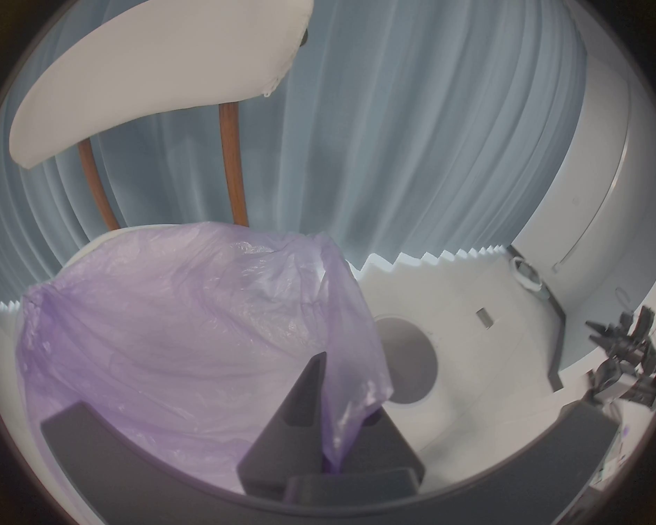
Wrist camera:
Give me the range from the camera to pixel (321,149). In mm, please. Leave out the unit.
441
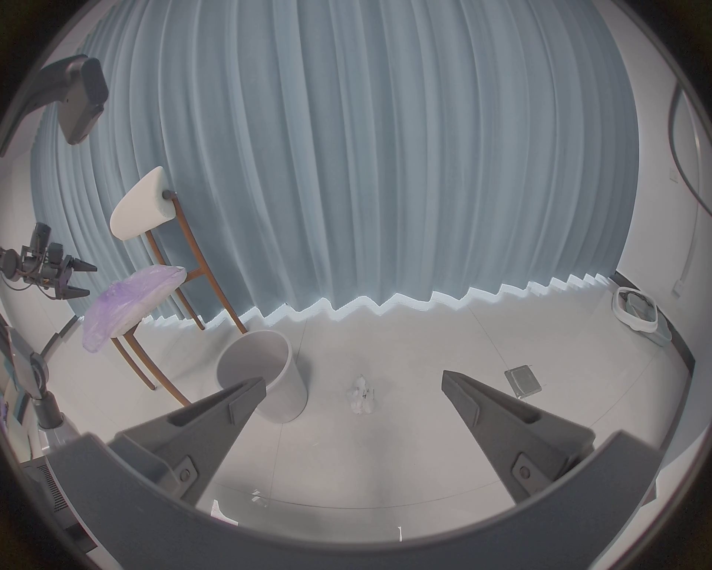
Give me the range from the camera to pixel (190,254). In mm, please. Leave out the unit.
784
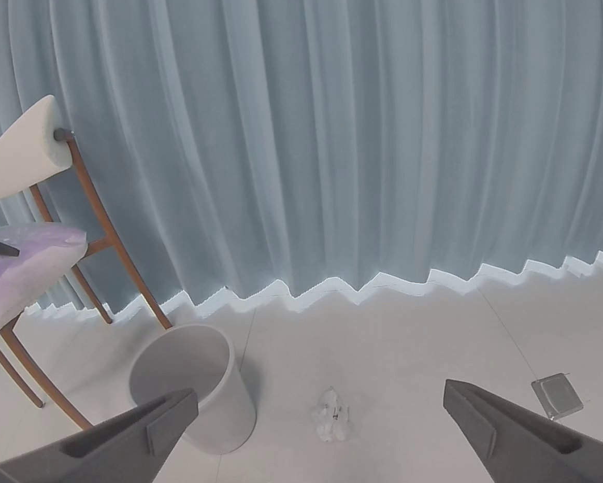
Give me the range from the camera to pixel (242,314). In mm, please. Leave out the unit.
896
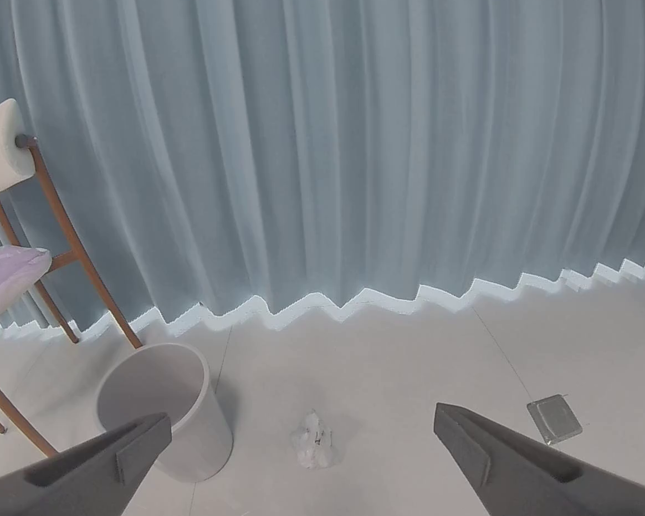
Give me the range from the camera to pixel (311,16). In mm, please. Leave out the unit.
529
